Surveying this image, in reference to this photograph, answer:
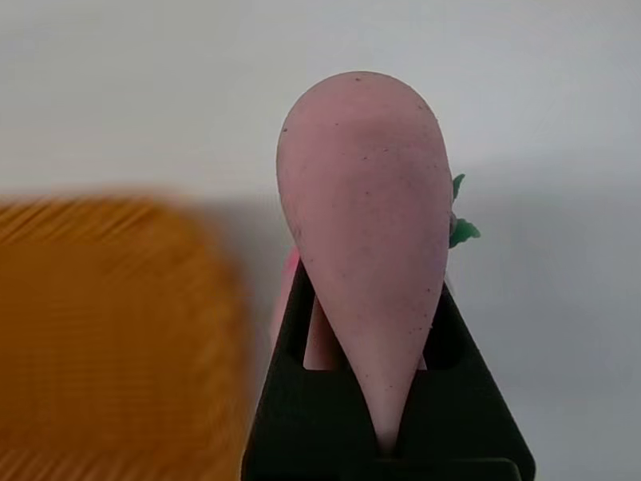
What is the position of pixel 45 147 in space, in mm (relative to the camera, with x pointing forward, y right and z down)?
(269, -153, -52)

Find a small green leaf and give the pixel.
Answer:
(460,231)

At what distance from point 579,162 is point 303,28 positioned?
15.3 centimetres

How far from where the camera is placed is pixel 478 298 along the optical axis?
272 mm

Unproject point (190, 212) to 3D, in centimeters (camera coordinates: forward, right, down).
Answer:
(26.7, -6.9, -1.5)

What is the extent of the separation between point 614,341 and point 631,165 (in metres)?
0.09

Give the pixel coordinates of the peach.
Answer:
(366, 227)

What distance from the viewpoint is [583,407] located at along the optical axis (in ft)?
0.91

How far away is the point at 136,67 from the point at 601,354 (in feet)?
0.94

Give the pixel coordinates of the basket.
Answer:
[11,346]

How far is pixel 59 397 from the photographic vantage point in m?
0.27

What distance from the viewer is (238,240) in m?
0.27

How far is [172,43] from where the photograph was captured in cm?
26.2

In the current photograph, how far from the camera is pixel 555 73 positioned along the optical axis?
260 millimetres

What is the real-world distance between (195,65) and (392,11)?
0.10 metres

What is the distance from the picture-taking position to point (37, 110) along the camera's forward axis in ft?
0.88

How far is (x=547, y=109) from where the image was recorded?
0.26m
